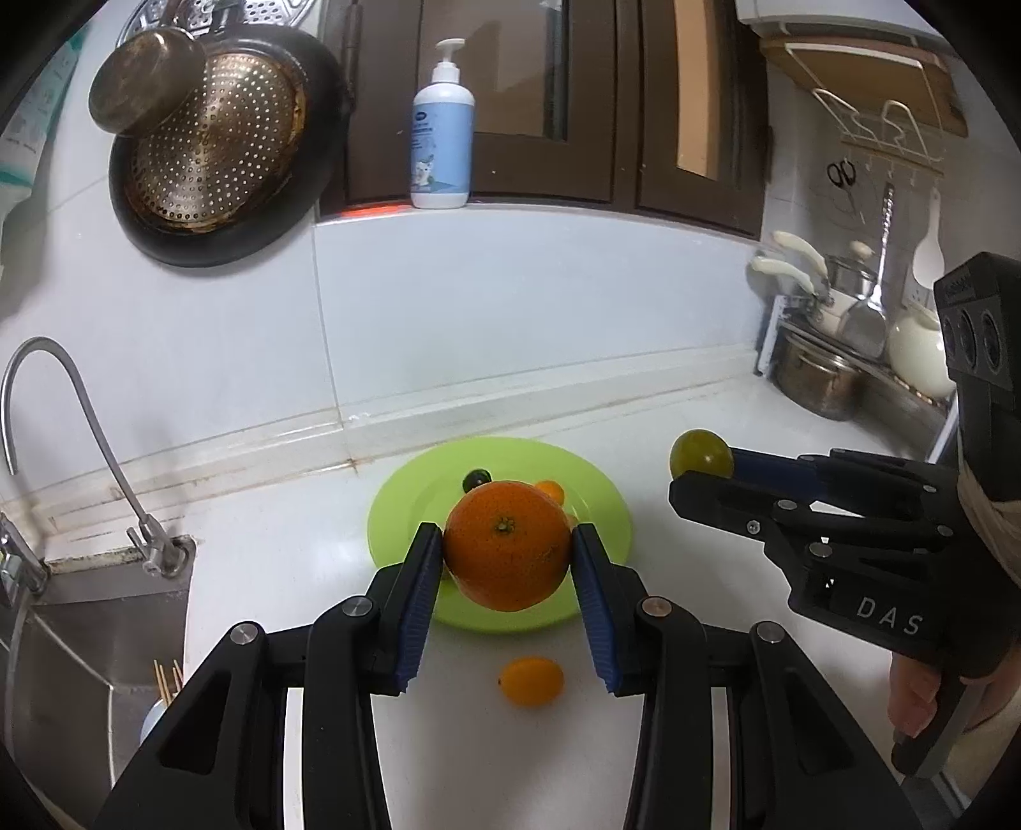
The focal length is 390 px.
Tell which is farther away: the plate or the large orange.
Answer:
The plate
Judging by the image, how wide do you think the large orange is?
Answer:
38mm
